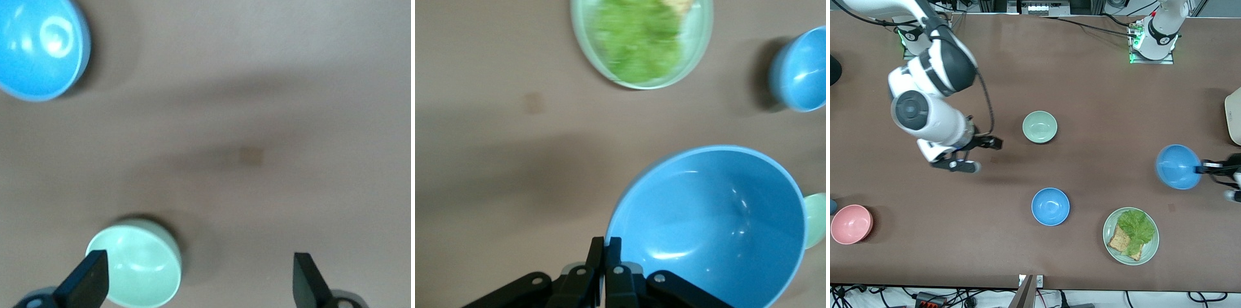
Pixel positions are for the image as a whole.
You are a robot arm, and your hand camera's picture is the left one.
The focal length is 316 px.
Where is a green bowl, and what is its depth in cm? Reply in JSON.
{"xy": [138, 264], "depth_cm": 45.8}
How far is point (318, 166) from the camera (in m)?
0.397
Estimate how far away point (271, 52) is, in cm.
36.3
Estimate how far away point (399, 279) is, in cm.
43.0
